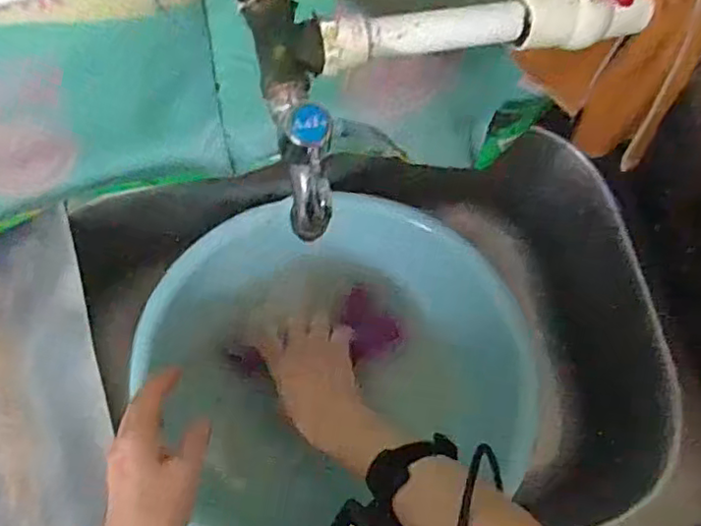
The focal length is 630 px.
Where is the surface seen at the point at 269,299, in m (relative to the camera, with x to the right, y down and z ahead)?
(-0.076, 0.036, 0.581)

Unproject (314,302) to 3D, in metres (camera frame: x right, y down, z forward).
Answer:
(-0.036, 0.040, 0.593)

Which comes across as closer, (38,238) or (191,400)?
(38,238)

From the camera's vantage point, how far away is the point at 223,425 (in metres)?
0.553

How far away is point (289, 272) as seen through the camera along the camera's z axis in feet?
1.917

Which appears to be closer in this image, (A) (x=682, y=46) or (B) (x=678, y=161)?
(A) (x=682, y=46)

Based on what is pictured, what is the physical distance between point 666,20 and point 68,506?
50.2 centimetres

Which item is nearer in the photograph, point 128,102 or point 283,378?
point 128,102

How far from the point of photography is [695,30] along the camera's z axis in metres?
0.392

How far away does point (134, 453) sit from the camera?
0.390m

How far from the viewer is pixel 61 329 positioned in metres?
0.472

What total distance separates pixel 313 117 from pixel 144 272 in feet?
0.993

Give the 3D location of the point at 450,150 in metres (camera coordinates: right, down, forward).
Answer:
(0.086, -0.095, 0.568)

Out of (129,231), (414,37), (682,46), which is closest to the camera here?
(414,37)

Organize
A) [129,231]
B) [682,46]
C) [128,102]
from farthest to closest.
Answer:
[129,231]
[128,102]
[682,46]

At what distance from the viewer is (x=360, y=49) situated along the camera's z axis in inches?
13.56

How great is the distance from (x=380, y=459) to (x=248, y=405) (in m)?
0.173

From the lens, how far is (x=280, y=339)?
58.2cm

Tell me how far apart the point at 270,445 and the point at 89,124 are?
30.0 cm

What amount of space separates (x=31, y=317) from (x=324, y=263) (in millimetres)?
253

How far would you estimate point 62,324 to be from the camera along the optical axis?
474mm

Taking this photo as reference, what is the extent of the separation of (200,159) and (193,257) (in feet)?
0.274

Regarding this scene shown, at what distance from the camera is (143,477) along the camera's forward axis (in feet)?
1.238
